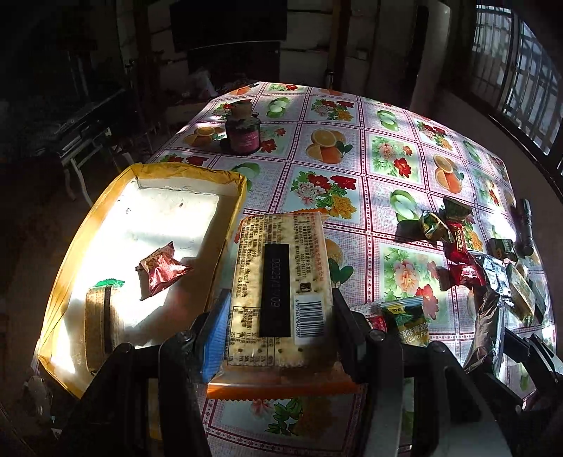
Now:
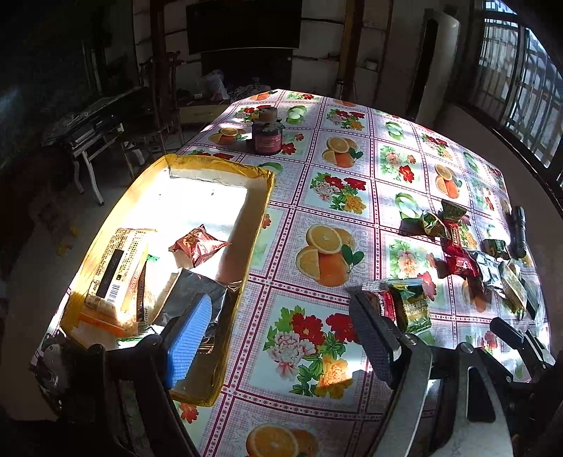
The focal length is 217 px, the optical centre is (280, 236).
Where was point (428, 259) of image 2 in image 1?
[429, 269]
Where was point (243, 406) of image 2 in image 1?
[217, 442]
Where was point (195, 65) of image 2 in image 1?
[181, 63]
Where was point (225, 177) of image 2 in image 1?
[195, 185]
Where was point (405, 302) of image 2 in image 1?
[401, 329]
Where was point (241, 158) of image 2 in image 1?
[216, 160]
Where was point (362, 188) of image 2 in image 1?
[352, 187]
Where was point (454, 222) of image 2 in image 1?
[458, 222]
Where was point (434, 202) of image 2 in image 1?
[434, 198]
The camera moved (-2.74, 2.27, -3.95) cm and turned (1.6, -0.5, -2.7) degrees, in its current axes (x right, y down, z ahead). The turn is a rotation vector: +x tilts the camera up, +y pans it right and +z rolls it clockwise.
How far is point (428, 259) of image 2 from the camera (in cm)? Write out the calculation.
In image 1: (429, 269)
Lens distortion: too large to triangulate
Estimated depth ≈ 25.7 cm
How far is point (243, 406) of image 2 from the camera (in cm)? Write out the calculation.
In image 1: (217, 442)
Lens distortion: too large to triangulate
Estimated depth ≈ 14.9 cm
